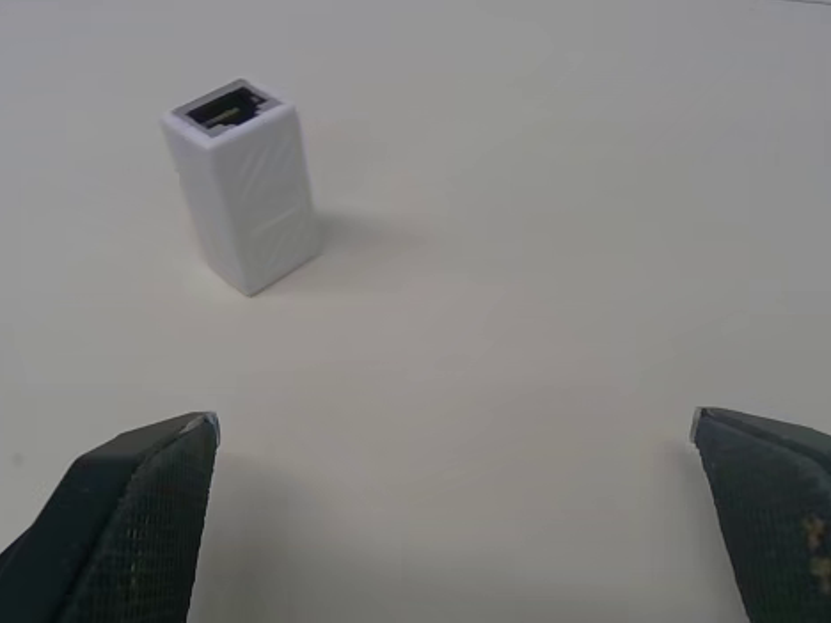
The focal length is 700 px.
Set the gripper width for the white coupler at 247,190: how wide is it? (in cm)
about 2.4 centimeters
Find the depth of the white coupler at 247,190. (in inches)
about 4.9 inches
